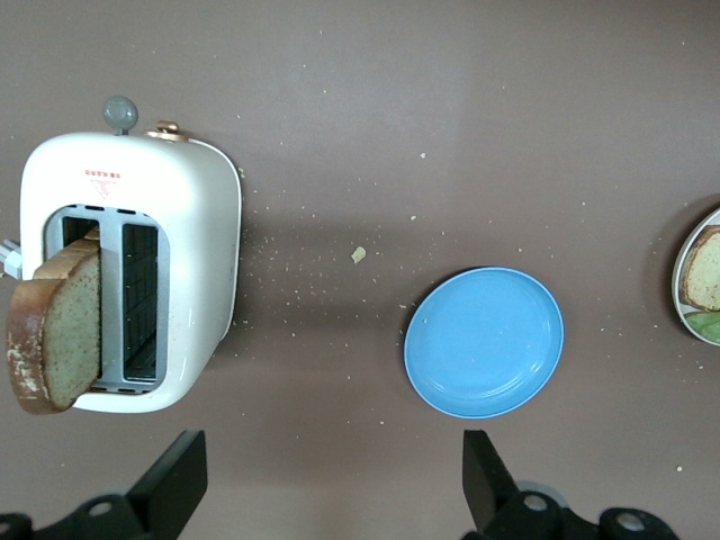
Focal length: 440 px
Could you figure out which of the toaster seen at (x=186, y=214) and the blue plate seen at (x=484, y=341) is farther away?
The farther one is the blue plate.
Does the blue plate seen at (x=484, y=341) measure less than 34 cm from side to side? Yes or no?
yes
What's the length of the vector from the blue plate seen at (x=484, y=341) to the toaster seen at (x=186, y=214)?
About 38 cm apart.
